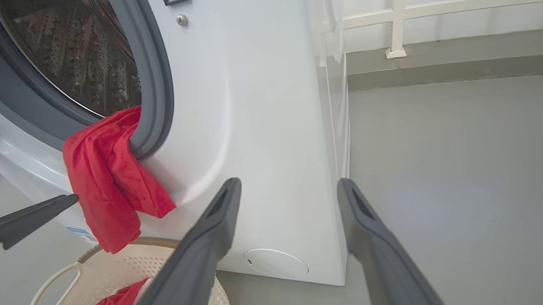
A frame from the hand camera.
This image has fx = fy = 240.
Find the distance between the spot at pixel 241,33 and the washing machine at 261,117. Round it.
0.06 m
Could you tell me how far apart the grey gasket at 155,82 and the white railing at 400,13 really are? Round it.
0.85 m
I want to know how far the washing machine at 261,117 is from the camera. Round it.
0.20 m
